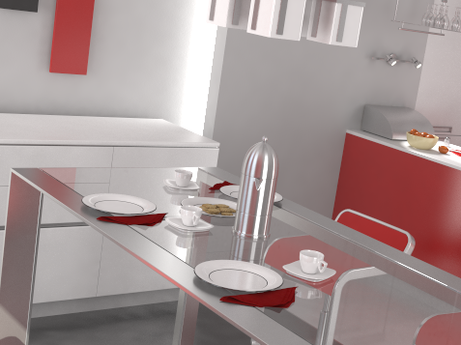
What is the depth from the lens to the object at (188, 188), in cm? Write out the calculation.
Edges: (164, 185), (198, 185)
True size parallel to the image plane ≈ 11.6 cm
Apparent size = 198 − 164 = 34 px
Focal length ≈ 860 px
Distance = focal length × true size ÷ apparent size = 860 × 11.6 ÷ 34 = 293.4 cm
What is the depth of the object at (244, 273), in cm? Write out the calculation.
Edges: (194, 268), (282, 282)
True size parallel to the image plane ≈ 21.3 cm
Apparent size = √((282 − 194)² + (282 − 268)²) = 89 px
Distance = focal length × true size ÷ apparent size = 860 × 21.3 ÷ 89 = 205.8 cm
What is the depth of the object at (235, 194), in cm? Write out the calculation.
Edges: (218, 190), (282, 196)
True size parallel to the image plane ≈ 21.6 cm
Apparent size = √((282 − 218)² + (196 − 190)²) = 64 px
Distance = focal length × true size ÷ apparent size = 860 × 21.6 ÷ 64 = 290.2 cm
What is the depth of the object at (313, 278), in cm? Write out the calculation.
Edges: (283, 266), (331, 277)
True size parallel to the image plane ≈ 12.8 cm
Apparent size = √((331 − 283)² + (277 − 266)²) = 49 px
Distance = focal length × true size ÷ apparent size = 860 × 12.8 ÷ 49 = 224.7 cm
